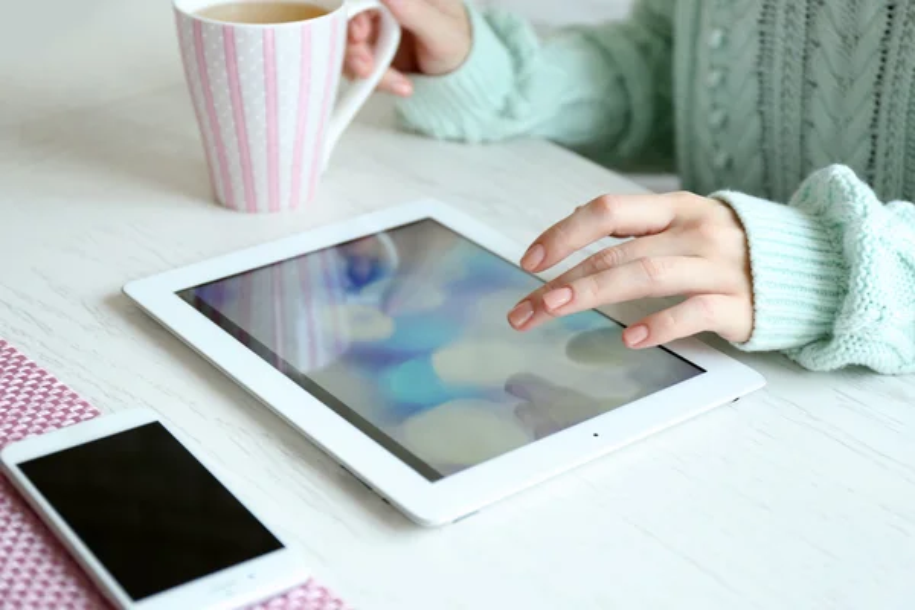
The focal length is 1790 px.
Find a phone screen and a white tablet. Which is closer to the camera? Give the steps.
Phone screen: at (150, 508), depth ~ 71.8 cm
White tablet: at (427, 357), depth ~ 83.1 cm
Compare the depths: 71.8 < 83.1
Answer: phone screen
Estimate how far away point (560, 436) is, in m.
0.778
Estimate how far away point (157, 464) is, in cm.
75.2
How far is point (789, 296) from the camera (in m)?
0.857
